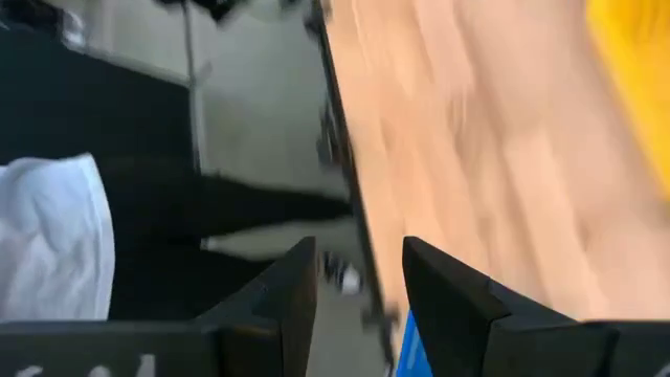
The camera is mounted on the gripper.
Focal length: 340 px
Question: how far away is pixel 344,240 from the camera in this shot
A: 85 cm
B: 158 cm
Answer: B

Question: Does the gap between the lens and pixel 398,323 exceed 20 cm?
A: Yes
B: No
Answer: A

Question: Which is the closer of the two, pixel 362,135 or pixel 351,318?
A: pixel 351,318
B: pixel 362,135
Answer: B

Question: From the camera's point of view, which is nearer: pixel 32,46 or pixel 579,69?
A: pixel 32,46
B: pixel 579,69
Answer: B

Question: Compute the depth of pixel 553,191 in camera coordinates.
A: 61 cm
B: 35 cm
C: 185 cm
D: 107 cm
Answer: B

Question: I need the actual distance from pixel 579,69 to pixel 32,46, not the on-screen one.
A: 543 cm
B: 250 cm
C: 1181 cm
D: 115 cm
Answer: B

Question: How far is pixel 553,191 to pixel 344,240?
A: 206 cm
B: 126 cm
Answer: B

